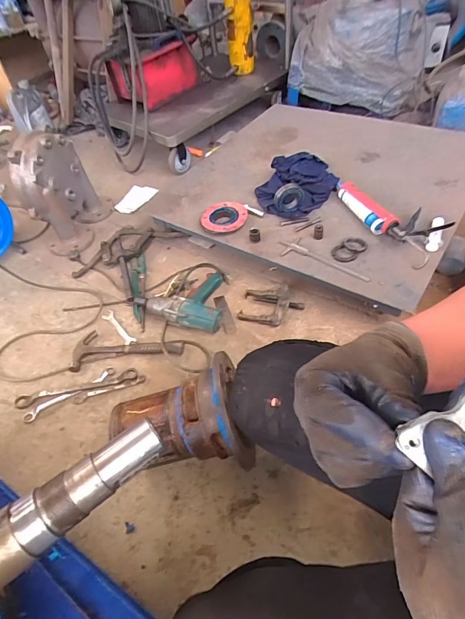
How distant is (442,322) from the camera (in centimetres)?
34.5

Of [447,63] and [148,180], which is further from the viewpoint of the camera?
[447,63]

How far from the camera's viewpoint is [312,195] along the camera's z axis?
119.0cm

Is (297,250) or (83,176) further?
(83,176)

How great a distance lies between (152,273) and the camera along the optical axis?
1.20 m

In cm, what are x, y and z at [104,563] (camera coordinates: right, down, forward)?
(-25.5, 50.6, 70.7)

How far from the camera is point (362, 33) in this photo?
154.5 cm

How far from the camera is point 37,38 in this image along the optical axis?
6.787ft

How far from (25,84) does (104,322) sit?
4.890 ft

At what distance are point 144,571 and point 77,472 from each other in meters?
0.48

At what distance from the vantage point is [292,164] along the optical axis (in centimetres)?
119.7

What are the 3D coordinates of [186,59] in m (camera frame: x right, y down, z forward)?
(-0.212, -1.152, 1.636)

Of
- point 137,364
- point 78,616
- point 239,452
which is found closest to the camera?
point 78,616

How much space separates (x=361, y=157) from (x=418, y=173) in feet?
0.74

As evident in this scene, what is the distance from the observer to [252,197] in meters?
1.25

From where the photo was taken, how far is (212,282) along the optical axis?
110.8cm

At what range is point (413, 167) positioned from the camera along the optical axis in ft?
4.18

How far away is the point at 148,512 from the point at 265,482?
256 millimetres

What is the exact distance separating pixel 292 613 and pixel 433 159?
144.9 centimetres

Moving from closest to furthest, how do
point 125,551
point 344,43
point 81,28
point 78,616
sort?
point 78,616 → point 125,551 → point 344,43 → point 81,28

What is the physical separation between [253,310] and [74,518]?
2.560 feet

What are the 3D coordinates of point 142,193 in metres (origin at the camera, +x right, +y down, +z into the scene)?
(-0.376, -0.489, 1.494)

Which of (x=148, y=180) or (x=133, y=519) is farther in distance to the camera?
(x=148, y=180)
